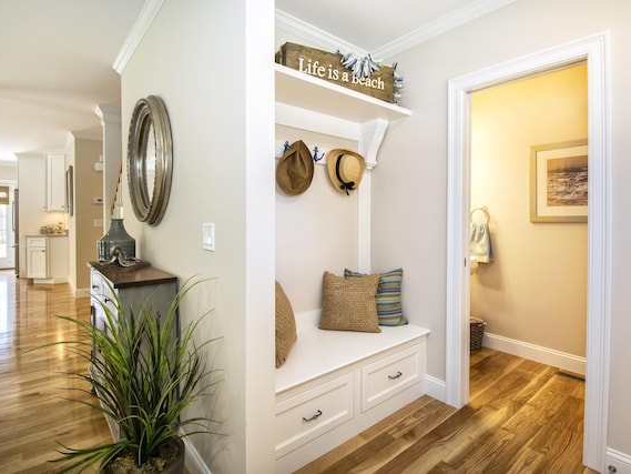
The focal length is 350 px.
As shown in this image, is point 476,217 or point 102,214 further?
point 102,214

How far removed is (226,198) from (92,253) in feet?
16.4

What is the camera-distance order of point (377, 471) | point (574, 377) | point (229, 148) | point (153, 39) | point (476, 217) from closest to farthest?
1. point (229, 148)
2. point (377, 471)
3. point (153, 39)
4. point (574, 377)
5. point (476, 217)

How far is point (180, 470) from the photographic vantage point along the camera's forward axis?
1339 mm

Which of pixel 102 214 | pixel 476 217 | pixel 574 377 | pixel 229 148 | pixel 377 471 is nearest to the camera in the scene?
pixel 229 148

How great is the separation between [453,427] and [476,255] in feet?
5.21

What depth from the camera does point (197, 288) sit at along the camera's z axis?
167 cm

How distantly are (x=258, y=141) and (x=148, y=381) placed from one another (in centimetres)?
101

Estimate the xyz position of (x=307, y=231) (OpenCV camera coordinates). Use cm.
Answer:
(-5, -4, 238)

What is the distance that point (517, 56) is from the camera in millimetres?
1870

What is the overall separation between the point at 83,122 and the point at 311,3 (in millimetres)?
3910

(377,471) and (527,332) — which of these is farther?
(527,332)

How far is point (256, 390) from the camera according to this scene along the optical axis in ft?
4.41

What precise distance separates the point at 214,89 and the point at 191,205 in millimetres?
555

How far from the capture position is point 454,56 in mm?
2146

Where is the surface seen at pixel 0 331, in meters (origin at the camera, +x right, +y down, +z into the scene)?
(-3.22, 0.96, 3.68)

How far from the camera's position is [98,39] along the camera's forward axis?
96.4 inches

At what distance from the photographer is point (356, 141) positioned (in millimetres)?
2595

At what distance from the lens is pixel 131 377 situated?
4.47ft

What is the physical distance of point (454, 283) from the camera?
213 cm

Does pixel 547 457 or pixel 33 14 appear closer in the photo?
pixel 547 457

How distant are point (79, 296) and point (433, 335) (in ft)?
16.9

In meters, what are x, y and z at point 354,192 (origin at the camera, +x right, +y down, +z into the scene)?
(0.29, -0.33, 2.61)
